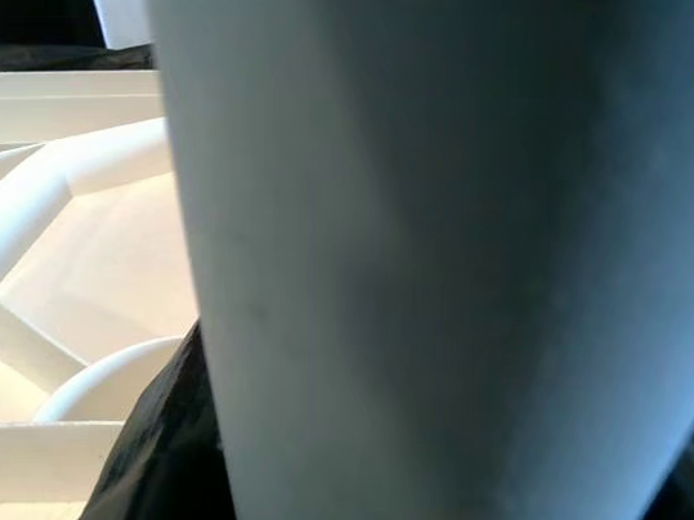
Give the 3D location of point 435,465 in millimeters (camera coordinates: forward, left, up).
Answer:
(58, -10, -22)

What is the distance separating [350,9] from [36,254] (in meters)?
0.219

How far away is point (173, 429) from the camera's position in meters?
0.064

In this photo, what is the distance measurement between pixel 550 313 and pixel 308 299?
2.3 cm

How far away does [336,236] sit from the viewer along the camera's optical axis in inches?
1.94

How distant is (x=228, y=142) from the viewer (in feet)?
0.165

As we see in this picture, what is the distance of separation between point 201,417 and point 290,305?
0.073 feet

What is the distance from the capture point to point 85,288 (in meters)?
0.194

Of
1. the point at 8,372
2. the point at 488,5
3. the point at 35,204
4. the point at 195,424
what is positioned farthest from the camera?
the point at 35,204

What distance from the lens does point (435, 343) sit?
51mm

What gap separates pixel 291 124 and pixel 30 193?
24.4 cm

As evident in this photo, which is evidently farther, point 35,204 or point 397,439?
point 35,204

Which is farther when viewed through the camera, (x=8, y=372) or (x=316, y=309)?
(x=8, y=372)

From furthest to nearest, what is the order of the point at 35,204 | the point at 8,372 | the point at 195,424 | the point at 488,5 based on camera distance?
the point at 35,204 → the point at 8,372 → the point at 195,424 → the point at 488,5

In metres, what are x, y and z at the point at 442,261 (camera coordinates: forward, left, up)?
(0.048, -0.009, 0.000)

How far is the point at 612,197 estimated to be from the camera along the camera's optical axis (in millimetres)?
45

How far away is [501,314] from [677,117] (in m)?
0.022

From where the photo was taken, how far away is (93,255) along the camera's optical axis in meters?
0.215

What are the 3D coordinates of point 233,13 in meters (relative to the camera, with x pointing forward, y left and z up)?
(0.044, 0.010, 0.021)

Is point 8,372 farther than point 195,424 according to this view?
Yes

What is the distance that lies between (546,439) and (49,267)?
208 millimetres

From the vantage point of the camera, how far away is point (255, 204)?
0.052 metres

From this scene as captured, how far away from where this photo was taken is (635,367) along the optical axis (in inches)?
2.20
